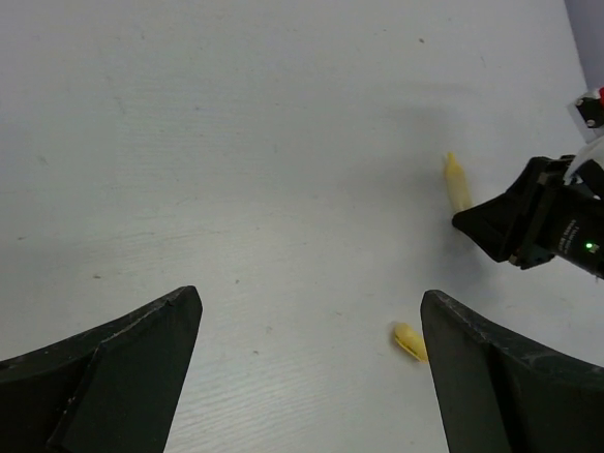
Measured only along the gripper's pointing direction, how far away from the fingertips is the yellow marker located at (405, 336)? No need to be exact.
Looks like 9 cm.
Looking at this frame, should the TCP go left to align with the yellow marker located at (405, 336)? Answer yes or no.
no
